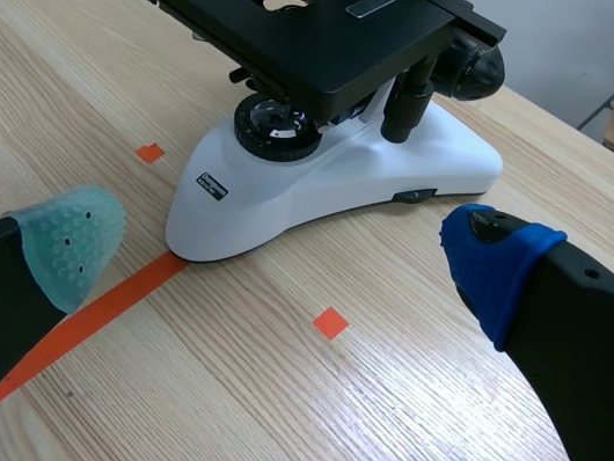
### depth check: point (548, 185) vs the microscope at (331, 155), which is farther
My answer is point (548, 185).

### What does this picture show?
A microscope stands on a wooden table marked with pieces of tape, with the two covered fingertips of a gripper reaching in from the sides.

### Is point (498, 424) nearer to the point the photo was taken from than point (11, 51)?
Yep

### Going by depth from the camera, is point (8, 122) the nearer one relative to point (444, 421)?
Nope

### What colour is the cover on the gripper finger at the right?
The cover on the right finger is blue.

